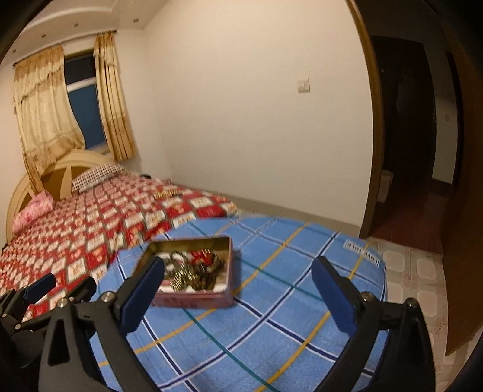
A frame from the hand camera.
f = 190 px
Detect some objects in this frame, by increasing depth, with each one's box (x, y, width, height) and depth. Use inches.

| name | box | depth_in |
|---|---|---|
| bed | [93, 216, 294, 176] | 8.4 |
| white light switch | [297, 78, 13, 15] | 36.7 |
| white trash bin | [377, 170, 16, 33] | 51.7 |
| striped pillow | [71, 163, 55, 30] | 56.3 |
| beige curtain | [94, 32, 42, 130] | 69.0 |

